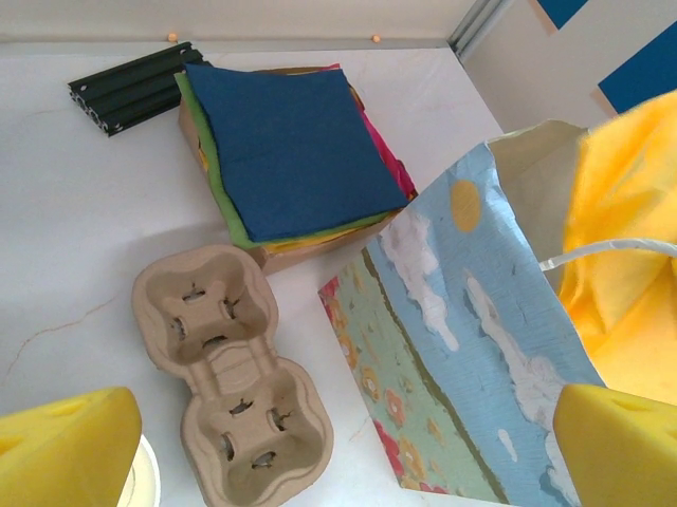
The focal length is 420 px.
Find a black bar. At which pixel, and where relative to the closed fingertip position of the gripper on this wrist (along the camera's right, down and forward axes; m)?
[132, 86], offset (-0.223, -0.214, 0.348)

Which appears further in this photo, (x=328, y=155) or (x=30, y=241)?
(x=328, y=155)

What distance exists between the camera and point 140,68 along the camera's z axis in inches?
17.72

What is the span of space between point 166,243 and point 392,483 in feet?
1.048

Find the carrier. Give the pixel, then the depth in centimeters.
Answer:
(227,370), 32.5 centimeters

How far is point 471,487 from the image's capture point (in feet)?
0.975

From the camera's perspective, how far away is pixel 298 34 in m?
0.622

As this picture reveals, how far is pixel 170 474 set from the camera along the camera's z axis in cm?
33.1

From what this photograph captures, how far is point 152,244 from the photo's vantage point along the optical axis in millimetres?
400

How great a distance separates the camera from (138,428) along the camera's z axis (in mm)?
95

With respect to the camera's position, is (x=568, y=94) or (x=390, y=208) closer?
(x=390, y=208)

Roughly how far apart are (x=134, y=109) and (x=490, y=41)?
63.6 cm

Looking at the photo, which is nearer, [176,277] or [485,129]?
[176,277]

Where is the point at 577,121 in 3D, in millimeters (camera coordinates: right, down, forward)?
(388, -214, 673)

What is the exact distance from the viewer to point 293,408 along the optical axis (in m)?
0.346

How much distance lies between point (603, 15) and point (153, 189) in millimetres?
672

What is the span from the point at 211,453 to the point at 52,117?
360 millimetres

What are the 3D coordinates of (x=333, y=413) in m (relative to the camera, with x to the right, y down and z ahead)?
(-0.005, 0.156, 0.402)

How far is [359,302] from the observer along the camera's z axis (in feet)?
1.230
